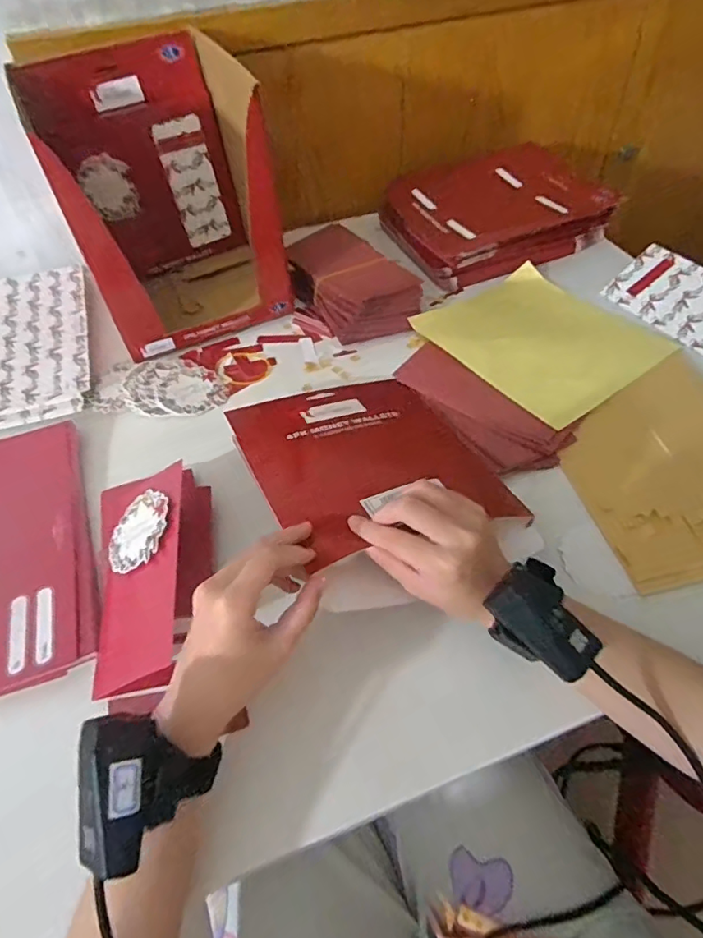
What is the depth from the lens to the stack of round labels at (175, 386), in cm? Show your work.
Edge pixels: (121, 390), (228, 388)
Real span across the line of sight ≈ 11.6 cm
Span in pixels = √((228 − 121)² + (390 − 388)²) = 107 px
Focal length ≈ 540 px
Depth = focal length × real span / span in pixels = 540 × 11.6 / 107 = 58.5 cm
